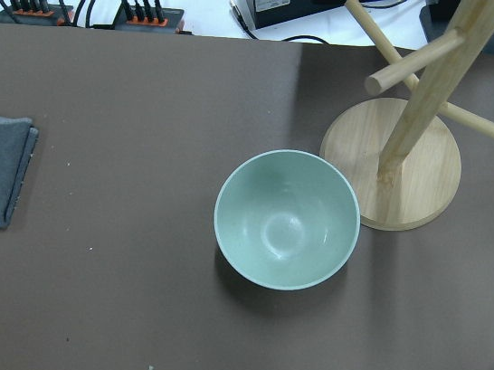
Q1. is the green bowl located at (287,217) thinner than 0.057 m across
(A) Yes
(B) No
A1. (B) No

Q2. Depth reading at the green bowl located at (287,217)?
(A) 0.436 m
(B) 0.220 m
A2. (A) 0.436 m

